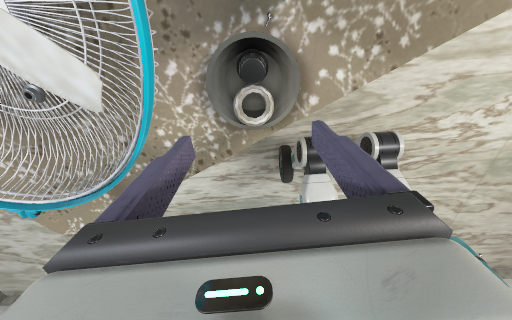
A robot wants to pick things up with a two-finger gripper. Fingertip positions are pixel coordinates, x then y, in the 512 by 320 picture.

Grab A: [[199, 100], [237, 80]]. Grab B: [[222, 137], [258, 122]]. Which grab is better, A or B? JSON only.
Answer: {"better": "A", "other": "finger_hits_object"}

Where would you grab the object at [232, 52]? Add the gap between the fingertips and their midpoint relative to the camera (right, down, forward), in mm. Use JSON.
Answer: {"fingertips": [[229, 85], [277, 83]], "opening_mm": 63, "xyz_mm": [-3, -101, 275]}

